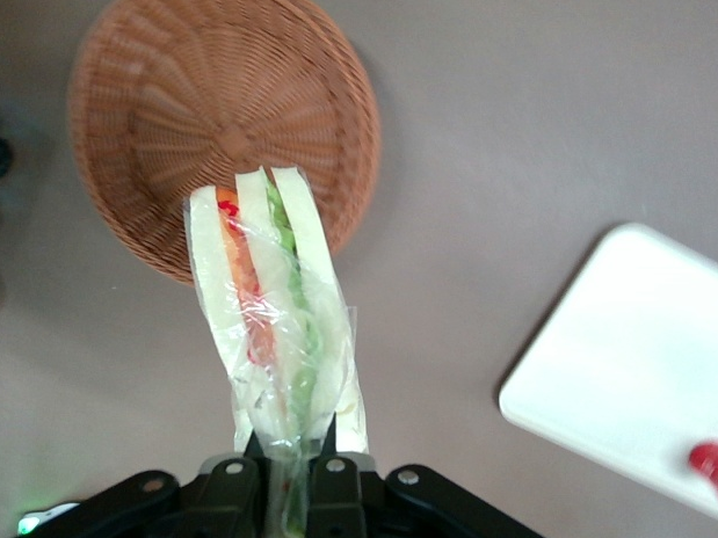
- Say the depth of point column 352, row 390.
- ~14.8 cm
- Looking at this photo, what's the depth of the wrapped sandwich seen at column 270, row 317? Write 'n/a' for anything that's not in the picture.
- ~13.9 cm
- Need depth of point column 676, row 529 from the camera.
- ~59.3 cm
